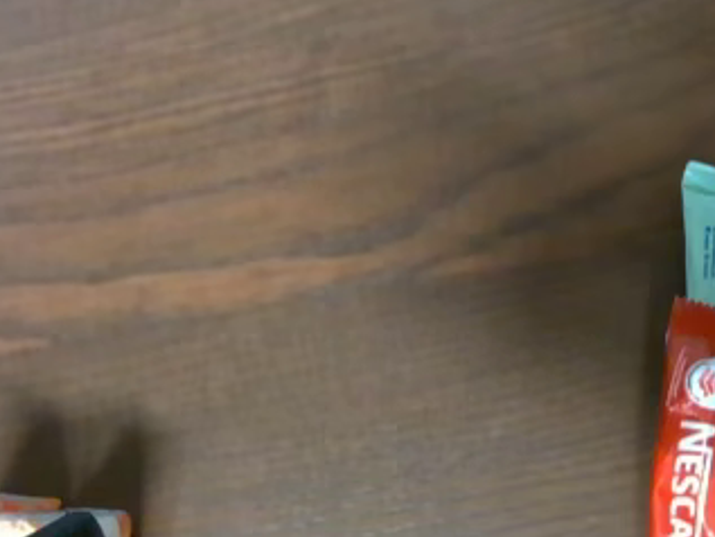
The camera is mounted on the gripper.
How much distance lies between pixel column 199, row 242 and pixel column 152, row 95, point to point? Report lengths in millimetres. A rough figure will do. 66 mm
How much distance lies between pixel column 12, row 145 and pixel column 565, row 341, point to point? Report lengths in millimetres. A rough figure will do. 228 mm
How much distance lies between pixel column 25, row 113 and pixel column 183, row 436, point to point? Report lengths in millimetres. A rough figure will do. 149 mm
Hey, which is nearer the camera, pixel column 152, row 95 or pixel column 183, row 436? Pixel column 183, row 436
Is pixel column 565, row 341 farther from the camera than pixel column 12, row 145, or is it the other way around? Pixel column 12, row 145
